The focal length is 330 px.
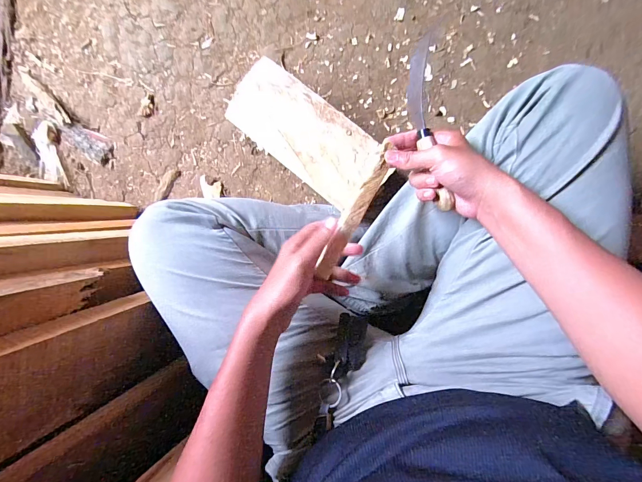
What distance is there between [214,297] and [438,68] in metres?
0.545

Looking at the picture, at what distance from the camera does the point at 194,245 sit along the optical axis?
16.33 inches

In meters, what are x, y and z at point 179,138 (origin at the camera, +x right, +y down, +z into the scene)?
(-0.290, -0.210, 0.676)

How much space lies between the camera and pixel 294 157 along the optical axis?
0.518 metres

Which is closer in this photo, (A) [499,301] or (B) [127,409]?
(A) [499,301]

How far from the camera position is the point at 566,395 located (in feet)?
1.124

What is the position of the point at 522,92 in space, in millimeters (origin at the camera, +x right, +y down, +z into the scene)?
(234, -172, 381)

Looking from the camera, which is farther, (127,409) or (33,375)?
(127,409)

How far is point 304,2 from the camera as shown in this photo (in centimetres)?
61.7

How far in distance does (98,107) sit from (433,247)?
0.721 m

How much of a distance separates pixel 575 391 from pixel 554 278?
0.450 ft

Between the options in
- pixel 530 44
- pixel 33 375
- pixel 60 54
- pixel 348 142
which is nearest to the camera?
pixel 33 375

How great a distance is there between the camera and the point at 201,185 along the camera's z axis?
0.671 metres

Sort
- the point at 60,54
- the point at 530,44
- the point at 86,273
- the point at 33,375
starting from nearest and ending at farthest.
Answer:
1. the point at 33,375
2. the point at 86,273
3. the point at 530,44
4. the point at 60,54

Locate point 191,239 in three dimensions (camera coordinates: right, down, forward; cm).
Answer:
(-16.3, -0.2, 41.7)

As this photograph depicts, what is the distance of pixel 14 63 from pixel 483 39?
94.4 centimetres

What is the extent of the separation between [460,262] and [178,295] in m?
0.352

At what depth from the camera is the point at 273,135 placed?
1.698ft

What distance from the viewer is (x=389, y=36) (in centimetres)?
60.0

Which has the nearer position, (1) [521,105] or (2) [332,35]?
(1) [521,105]

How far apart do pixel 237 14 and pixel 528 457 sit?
2.587 feet

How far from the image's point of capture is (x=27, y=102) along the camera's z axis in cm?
69.8

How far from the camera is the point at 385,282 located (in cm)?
51.4
